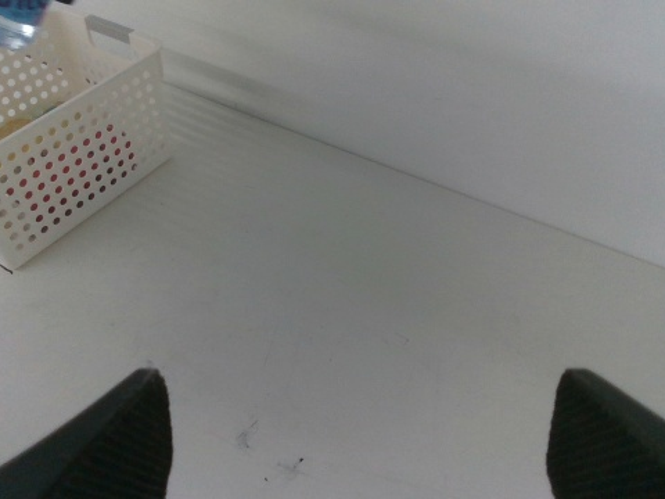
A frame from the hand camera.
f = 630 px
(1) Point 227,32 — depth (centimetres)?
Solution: Around 78 cm.
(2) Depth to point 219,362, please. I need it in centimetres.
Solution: 57 cm from the camera.
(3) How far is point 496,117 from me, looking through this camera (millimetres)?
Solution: 640 mm from the camera.
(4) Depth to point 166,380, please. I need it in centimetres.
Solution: Close to 56 cm.
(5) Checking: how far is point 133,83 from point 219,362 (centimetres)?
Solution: My estimate is 30 cm.
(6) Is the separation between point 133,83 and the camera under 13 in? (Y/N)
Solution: N
